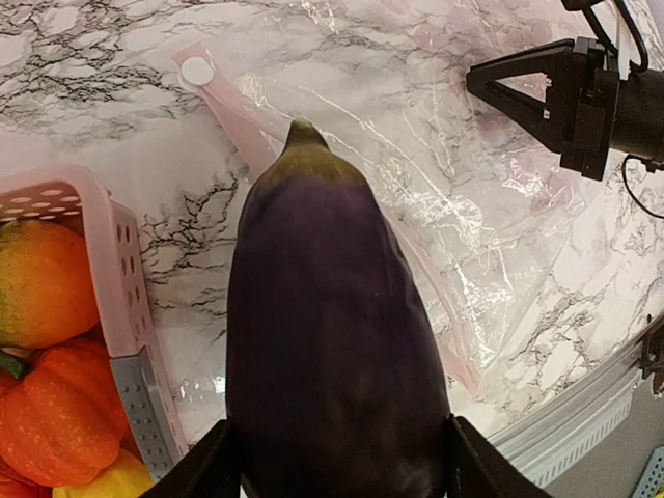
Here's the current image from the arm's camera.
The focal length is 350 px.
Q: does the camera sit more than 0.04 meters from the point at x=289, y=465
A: yep
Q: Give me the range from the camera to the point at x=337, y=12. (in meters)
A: 0.19 meters
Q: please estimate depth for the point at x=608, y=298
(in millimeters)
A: 291 millimeters
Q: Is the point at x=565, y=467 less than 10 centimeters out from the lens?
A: nope
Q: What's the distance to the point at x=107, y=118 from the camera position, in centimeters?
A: 16 centimeters
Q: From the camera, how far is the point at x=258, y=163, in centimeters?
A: 19 centimeters
